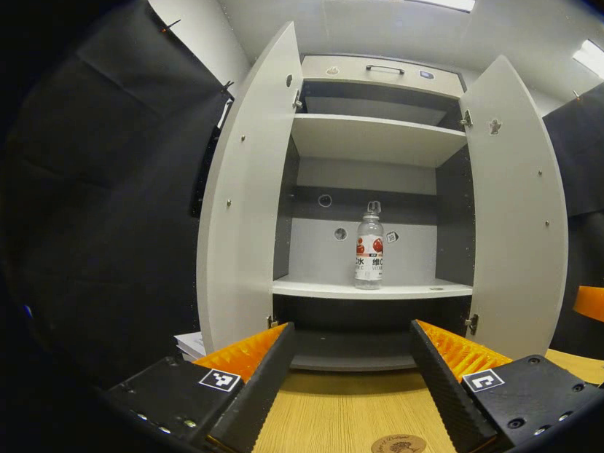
Measure how much further back the surface at (449, 262) is relative to the surface at (469, 94). Report lengths in centimeters.
About 17.2 centimeters further away.
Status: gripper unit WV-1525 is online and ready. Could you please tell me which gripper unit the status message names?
The status message names gripper unit WV-1525.
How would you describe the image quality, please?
Fairly clear, with wide-angle distortion and dark corners.
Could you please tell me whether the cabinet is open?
Yes, the cabinet is open.
Which is closer to where the photo was taken from, the surface at (269, 360) or the cabinet doors at (239, 197)?
I'd say the surface at (269, 360).
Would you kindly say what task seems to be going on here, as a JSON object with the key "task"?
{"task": "reaching toward an open cabinet, possibly to pick up or place a bottle"}
